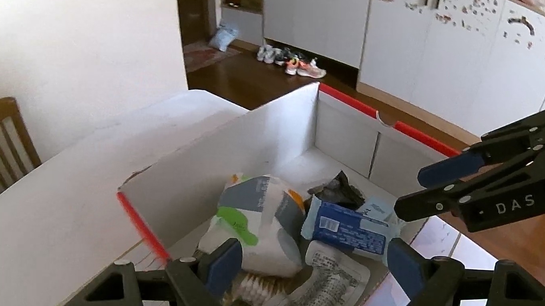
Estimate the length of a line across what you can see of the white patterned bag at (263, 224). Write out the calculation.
Actual size ≈ 8.2 cm
Opposite edges: (218, 204), (297, 240)
Size in the image = √((297 - 218)² + (240 - 204)²) = 87 px
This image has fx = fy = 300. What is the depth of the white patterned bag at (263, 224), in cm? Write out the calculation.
Distance = focal length × actual size / size in the image = 300 × 8.2 / 87 = 28.3 cm
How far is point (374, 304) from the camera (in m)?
0.291
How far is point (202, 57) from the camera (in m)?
2.451
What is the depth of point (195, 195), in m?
0.316
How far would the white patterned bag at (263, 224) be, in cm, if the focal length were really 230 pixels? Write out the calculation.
Distance = focal length × actual size / size in the image = 230 × 8.2 / 87 = 21.7 cm
